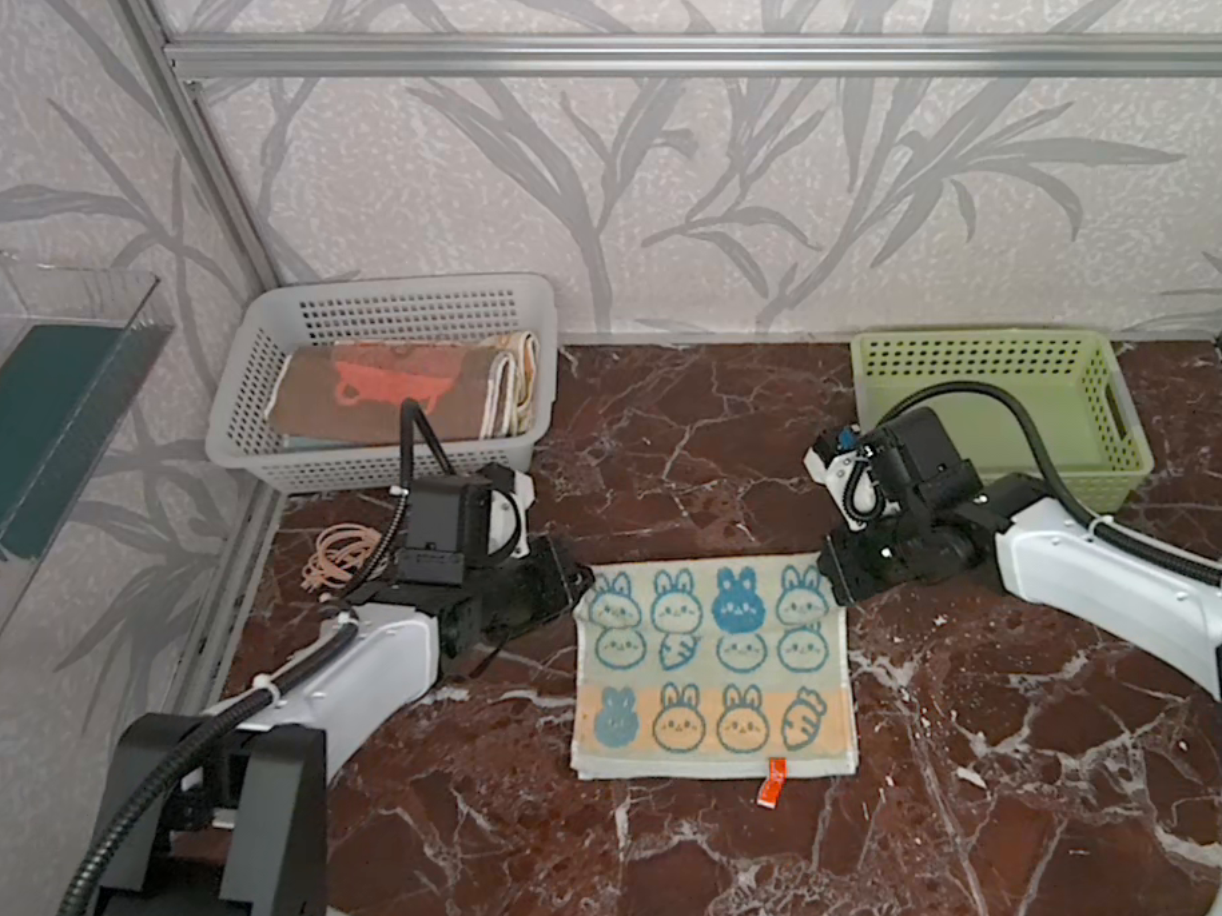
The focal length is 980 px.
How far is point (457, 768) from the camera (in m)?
0.902
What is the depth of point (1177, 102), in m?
1.044
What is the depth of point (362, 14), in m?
0.963
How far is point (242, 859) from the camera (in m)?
0.446
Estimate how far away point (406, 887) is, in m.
0.837
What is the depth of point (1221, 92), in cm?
103.7
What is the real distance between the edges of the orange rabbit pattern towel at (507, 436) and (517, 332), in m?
0.123
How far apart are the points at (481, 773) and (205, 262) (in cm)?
64.2
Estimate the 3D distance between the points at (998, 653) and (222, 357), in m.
0.899
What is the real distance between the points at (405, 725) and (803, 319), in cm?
68.2
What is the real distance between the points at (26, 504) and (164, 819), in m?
0.290
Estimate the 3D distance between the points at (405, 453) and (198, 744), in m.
0.322
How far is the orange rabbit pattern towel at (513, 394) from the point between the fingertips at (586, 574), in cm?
26.9
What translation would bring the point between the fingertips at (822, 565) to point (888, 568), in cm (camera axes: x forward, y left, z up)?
-12.4, -4.3, 1.5
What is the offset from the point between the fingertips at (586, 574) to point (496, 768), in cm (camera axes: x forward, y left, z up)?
-2.8, 7.9, -17.3
